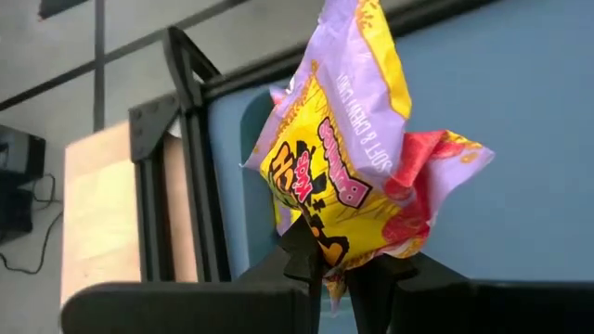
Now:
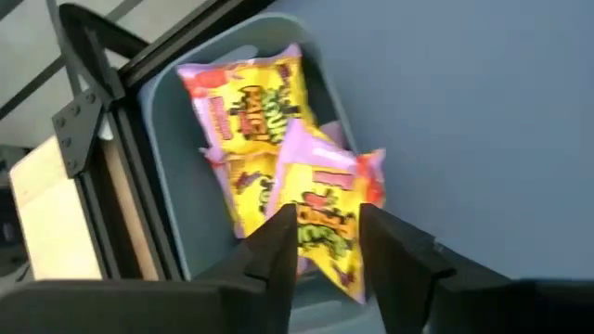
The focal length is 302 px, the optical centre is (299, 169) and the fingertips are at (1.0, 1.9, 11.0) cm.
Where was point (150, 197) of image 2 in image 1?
[204, 191]
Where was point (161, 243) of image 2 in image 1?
[205, 232]
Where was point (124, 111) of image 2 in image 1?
[197, 117]
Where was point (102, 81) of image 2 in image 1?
[187, 89]
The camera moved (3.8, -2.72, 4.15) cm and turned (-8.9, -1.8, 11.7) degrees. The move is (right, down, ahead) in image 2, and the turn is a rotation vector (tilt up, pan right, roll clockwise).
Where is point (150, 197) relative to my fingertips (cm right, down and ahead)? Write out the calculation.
In image 1: (204, 191)
Lens distortion: small
Without the rotation = (204, 191) rotated by (8.9, 1.8, -11.7) degrees = (216, 162)
Shift in x = 216 - 150 = 66 px
Pixels from centre = 216 - 299 = -83 px
Depth = (focal length · move right - pixels from centre · move ahead) / shift = (302 · 3.8 - (-83) · 4.15) / 66 = (1147.6 - (-344.45)) / 66 = 1492.05 / 66 = 22.6 cm
Right of the camera = (x - centre x) · depth / focal length = (150 - 299) · 22.6 / 302 = -11.2 cm
Down from the camera = (y - centre y) · depth / focal length = (197 - 169) · 22.6 / 302 = 2.1 cm
From the fingertips = (right, down, depth) - fingertips = (-11.2, 2.1, 22.6) - (1.0, 1.9, 11.0) = (-12.2, 0.2, 11.6) cm
If I closed now, would that point be between the fingertips? no
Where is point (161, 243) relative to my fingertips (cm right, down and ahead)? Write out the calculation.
In image 1: (205, 232)
Lens distortion: small
Without the rotation = (205, 232) rotated by (8.9, 1.8, -11.7) degrees = (227, 200)
Shift in x = 227 - 161 = 66 px
Pixels from centre = 227 - 299 = -72 px
Depth = (focal length · move right - pixels from centre · move ahead) / shift = (302 · 3.8 - (-72) · 4.15) / 66 = (1147.6 - (-298.8)) / 66 = 1446.4 / 66 = 21.9 cm
Right of the camera = (x - centre x) · depth / focal length = (161 - 299) · 21.9 / 302 = -10.0 cm
Down from the camera = (y - centre y) · depth / focal length = (243 - 169) · 21.9 / 302 = 5.4 cm
From the fingertips = (right, down, depth) - fingertips = (-10.0, 5.4, 21.9) - (1.0, 1.9, 11.0) = (-11.0, 3.5, 10.9) cm
If I closed now, would that point be between the fingertips? no
